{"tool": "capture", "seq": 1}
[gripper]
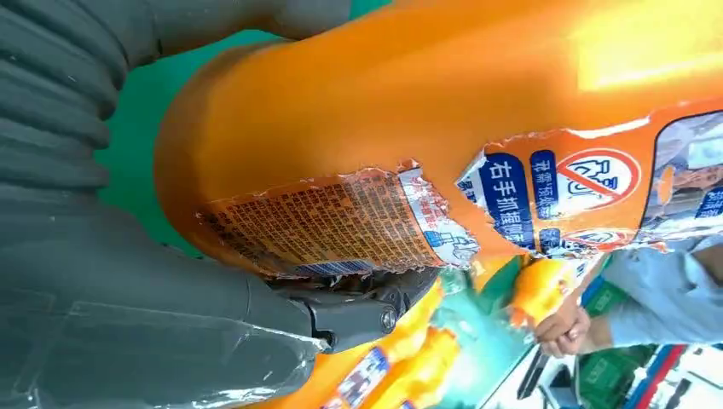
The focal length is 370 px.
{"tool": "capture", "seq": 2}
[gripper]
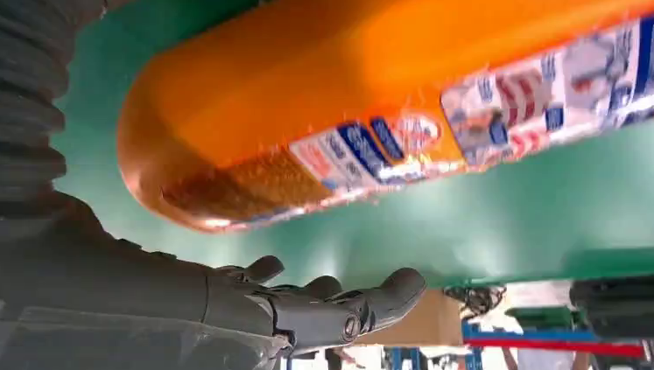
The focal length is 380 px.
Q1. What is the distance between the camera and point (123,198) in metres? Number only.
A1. 0.324

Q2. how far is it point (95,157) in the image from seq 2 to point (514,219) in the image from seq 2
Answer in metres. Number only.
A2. 0.358

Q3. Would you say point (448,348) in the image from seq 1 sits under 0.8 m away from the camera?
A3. yep

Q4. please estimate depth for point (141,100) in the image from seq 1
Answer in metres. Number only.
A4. 0.206

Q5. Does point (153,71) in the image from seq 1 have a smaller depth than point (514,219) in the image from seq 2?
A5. yep

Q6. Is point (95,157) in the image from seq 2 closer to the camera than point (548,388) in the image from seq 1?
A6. yep

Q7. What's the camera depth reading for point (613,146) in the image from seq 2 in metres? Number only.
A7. 0.234

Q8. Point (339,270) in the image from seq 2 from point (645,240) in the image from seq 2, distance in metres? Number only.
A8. 0.388

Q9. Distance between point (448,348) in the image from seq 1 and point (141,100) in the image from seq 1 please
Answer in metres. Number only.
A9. 0.387

